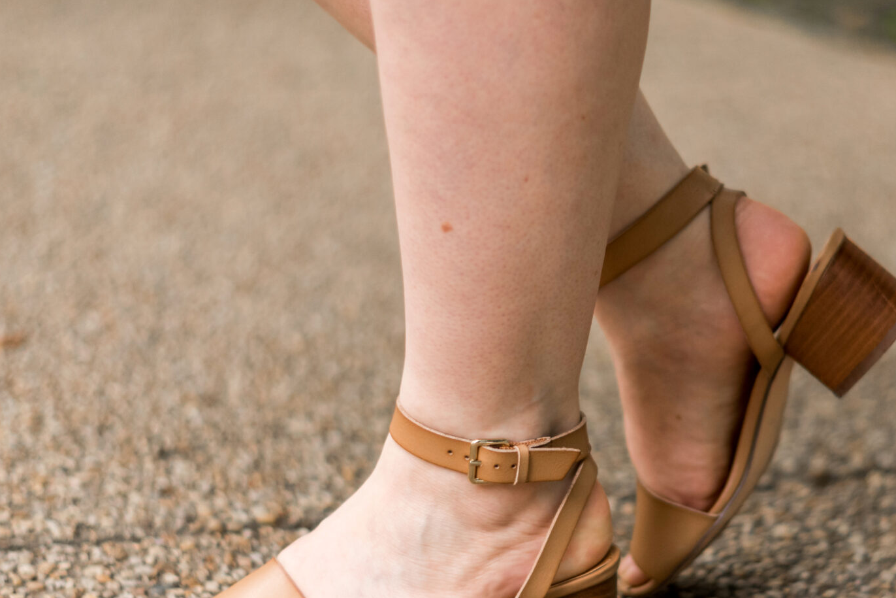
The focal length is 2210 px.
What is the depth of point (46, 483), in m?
1.278
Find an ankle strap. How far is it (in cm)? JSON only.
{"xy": [496, 452], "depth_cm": 102.9}
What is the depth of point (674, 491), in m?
1.178
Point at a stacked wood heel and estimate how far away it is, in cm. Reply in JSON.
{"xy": [847, 315], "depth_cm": 114.3}
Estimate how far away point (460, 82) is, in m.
0.952
